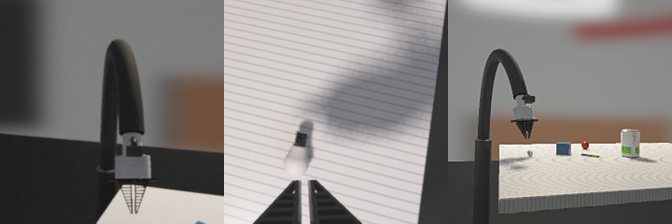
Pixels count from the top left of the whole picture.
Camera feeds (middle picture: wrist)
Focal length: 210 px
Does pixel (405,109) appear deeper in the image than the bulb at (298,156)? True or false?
true

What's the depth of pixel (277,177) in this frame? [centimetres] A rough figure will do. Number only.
20

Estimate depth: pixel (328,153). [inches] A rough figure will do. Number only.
8

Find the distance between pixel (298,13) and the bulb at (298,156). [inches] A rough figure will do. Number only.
6

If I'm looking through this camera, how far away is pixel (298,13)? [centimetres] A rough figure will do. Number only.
22

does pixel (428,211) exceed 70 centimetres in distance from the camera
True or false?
true

